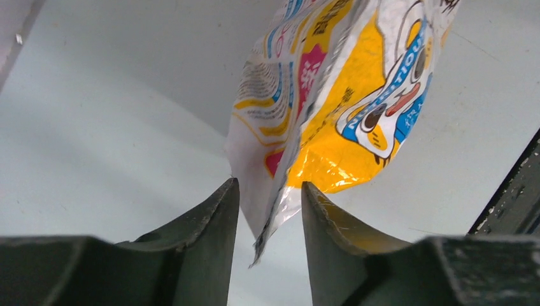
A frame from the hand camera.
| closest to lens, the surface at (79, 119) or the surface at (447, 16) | the surface at (447, 16) |
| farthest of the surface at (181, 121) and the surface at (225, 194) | the surface at (181, 121) |
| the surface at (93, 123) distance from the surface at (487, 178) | 23 in |
